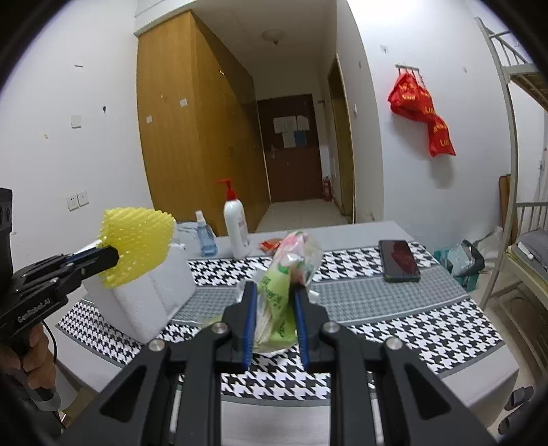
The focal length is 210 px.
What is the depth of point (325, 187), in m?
3.743
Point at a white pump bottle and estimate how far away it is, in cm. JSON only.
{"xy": [236, 230], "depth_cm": 50.0}
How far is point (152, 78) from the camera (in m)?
1.191
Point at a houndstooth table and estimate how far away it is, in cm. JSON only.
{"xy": [394, 329], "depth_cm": 24.6}
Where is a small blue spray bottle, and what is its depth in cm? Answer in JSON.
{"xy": [206, 238], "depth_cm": 55.6}
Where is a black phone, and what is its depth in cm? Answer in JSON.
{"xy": [399, 261], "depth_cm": 38.3}
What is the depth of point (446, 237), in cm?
129.1
